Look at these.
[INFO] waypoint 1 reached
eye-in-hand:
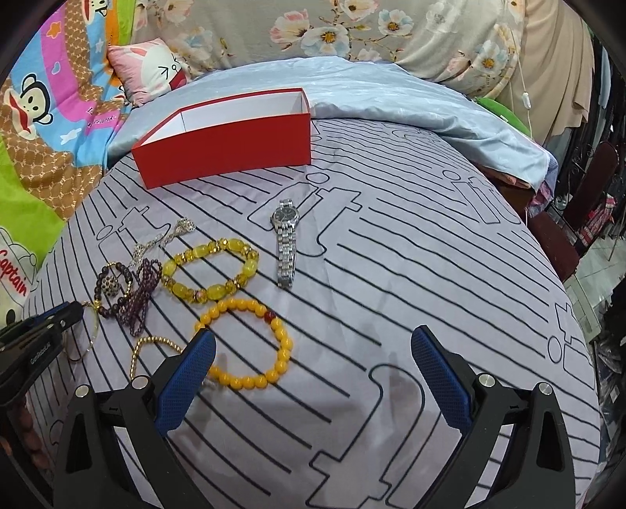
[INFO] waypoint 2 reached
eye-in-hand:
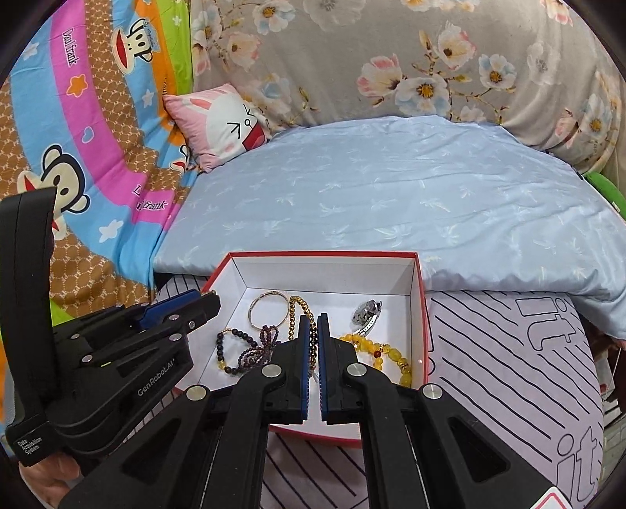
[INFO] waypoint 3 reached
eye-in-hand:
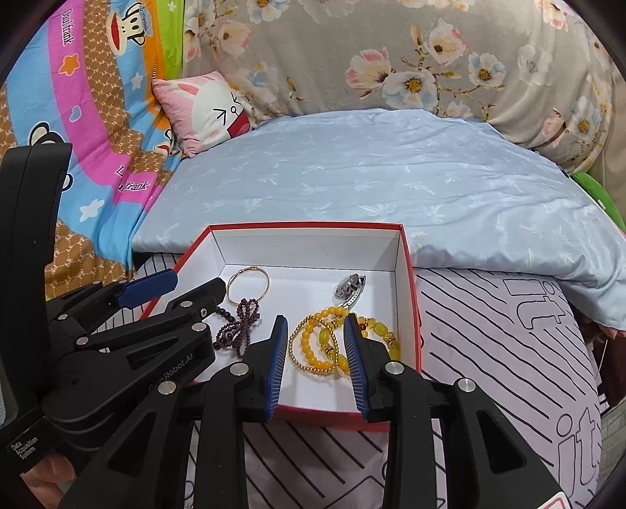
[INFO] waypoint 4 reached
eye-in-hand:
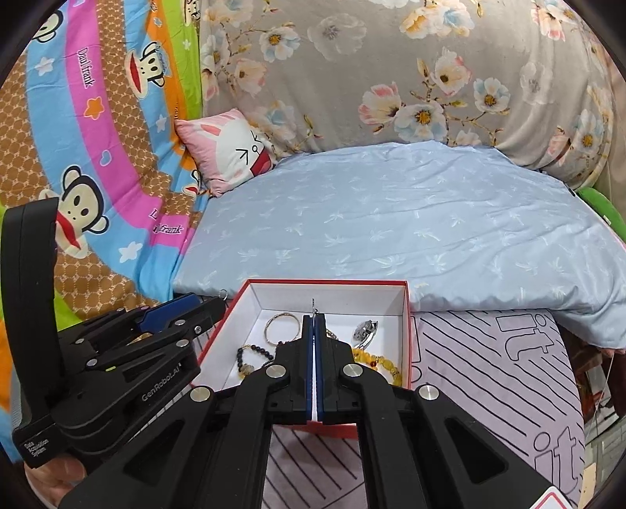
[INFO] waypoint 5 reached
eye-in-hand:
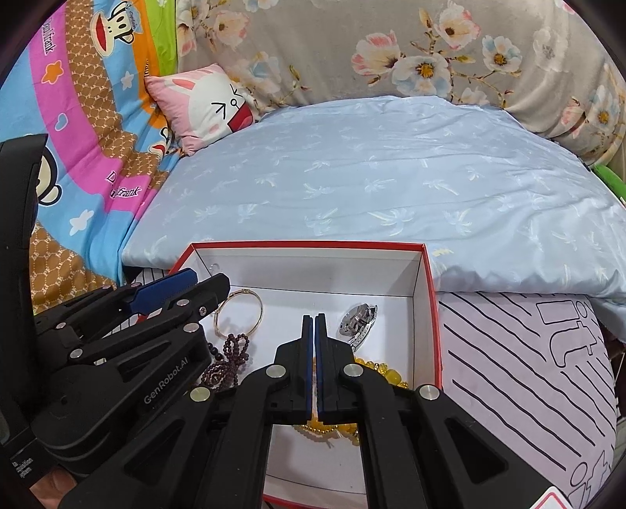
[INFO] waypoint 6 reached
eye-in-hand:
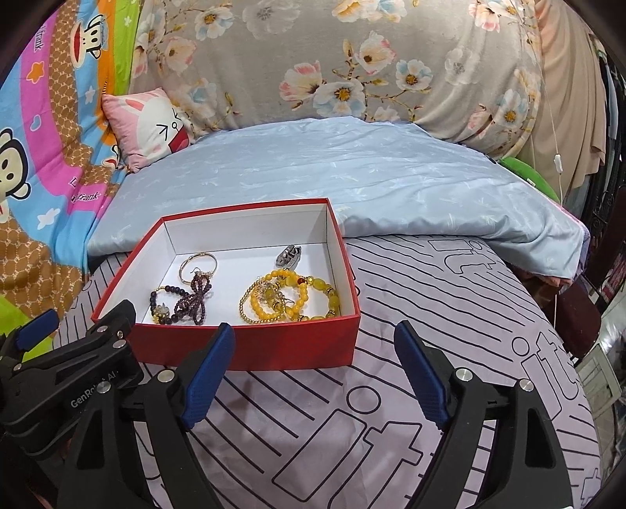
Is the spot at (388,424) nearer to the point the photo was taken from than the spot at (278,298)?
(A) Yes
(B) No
A

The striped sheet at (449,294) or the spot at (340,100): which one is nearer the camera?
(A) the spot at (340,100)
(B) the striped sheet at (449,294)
B

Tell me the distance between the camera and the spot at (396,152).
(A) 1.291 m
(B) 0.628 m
B

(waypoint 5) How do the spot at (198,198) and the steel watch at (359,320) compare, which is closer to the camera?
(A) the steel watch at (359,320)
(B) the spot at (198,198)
A

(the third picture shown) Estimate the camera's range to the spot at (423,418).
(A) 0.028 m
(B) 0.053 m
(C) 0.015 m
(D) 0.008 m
B

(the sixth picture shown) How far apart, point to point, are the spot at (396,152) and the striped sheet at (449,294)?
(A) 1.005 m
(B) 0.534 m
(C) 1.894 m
B

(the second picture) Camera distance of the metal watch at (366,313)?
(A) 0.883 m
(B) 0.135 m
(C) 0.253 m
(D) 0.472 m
C

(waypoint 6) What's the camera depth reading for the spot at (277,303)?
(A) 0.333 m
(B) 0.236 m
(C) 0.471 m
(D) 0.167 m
B

